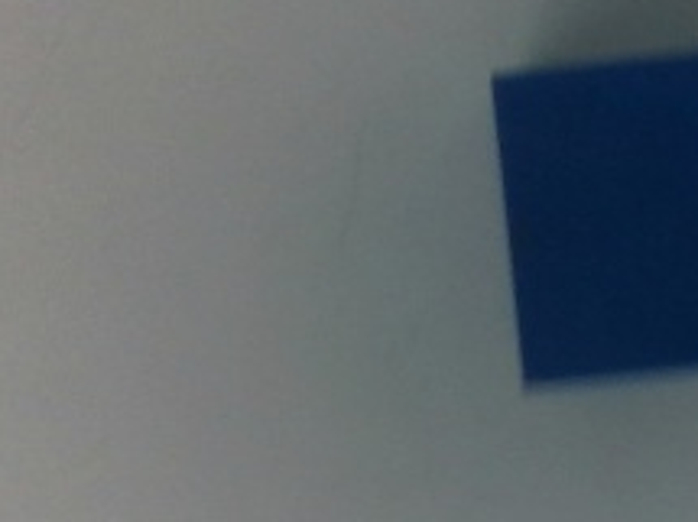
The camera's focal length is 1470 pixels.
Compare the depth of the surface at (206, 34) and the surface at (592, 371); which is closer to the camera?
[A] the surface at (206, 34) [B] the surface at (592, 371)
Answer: B
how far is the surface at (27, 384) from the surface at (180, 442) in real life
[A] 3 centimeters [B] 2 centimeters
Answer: A
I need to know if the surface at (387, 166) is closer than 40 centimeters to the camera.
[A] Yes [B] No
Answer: A
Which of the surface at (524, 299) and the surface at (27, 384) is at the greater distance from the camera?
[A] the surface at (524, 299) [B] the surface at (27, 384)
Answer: B
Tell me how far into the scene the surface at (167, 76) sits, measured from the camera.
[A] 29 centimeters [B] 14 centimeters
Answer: A
